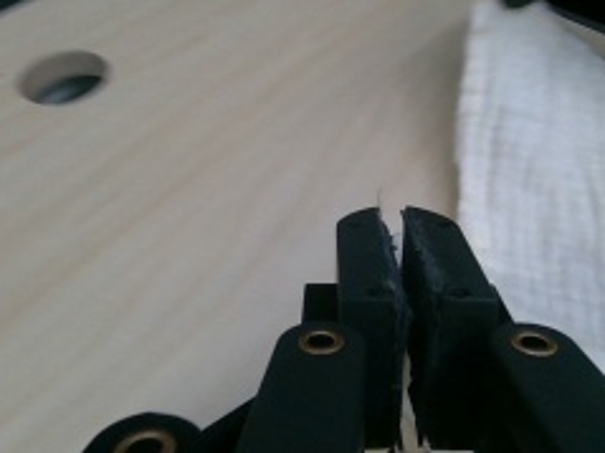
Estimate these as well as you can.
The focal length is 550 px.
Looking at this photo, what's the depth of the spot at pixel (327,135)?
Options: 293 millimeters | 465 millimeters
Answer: 293 millimeters
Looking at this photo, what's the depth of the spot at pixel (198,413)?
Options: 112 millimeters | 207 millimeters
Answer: 207 millimeters
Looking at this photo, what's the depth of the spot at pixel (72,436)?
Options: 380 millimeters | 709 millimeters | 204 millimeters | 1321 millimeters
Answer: 204 millimeters
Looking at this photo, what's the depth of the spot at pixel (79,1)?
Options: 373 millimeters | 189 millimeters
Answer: 373 millimeters
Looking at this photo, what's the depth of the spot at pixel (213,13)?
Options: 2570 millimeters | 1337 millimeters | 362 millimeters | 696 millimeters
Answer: 362 millimeters
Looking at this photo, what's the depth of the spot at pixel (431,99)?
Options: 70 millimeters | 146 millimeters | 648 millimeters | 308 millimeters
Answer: 308 millimeters
